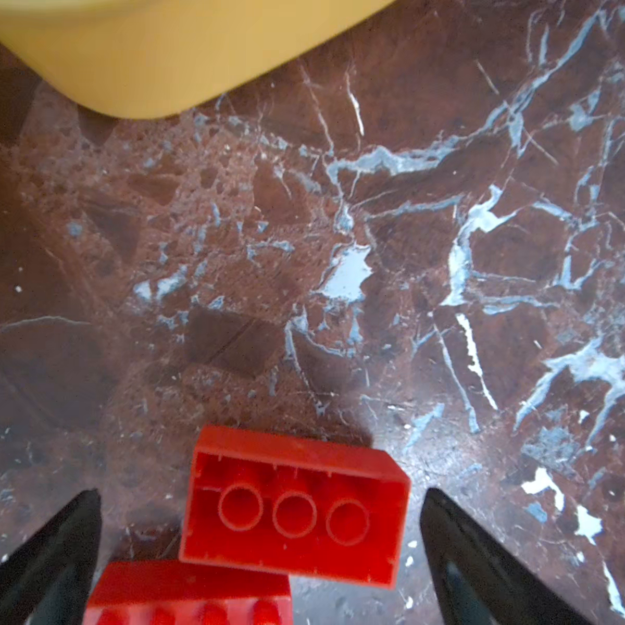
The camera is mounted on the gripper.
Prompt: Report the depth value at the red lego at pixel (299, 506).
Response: 0.108 meters.

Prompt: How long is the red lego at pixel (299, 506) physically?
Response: 0.064 meters.

